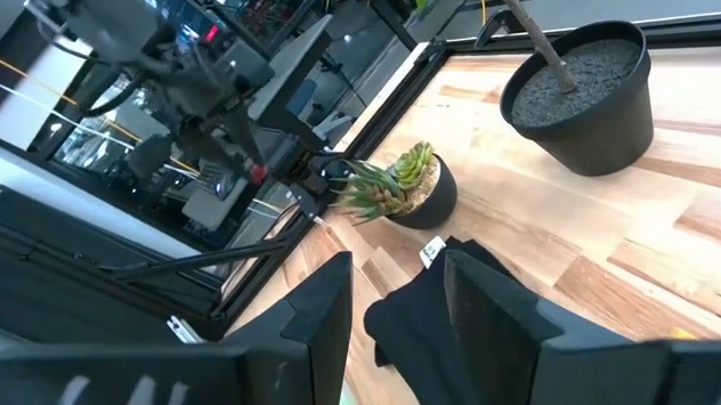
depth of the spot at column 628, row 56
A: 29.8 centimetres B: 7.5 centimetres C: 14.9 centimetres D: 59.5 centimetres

A

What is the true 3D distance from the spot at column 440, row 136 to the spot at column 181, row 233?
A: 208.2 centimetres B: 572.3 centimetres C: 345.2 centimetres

C

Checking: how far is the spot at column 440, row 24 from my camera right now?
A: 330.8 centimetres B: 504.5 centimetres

A

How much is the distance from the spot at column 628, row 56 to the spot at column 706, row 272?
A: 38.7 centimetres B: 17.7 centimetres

B

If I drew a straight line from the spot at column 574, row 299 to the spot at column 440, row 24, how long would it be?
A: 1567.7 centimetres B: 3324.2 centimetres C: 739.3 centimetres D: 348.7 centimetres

D

